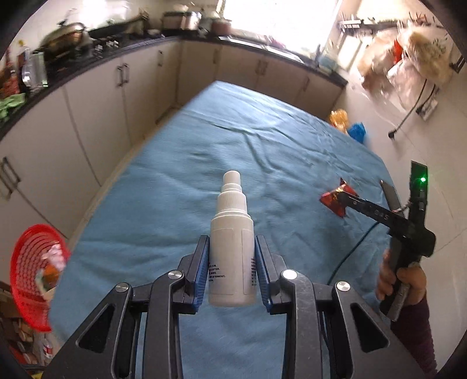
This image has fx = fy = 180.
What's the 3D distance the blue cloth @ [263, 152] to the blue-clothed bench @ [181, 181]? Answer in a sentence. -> Measured in 3D, the distance from the blue cloth to the blue-clothed bench is 16.6 centimetres.
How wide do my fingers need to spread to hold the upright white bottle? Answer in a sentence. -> Edge to edge, the upright white bottle spans 2.8 centimetres.
